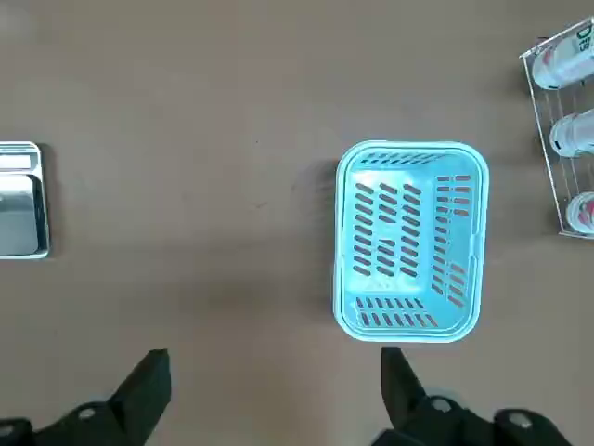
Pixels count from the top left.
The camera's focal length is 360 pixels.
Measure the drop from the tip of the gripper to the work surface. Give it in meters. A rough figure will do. To bring its tips level with the work surface, the hand must descend 0.48m.
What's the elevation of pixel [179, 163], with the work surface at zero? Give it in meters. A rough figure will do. Pixel [179, 163] is 0.00m above the work surface.
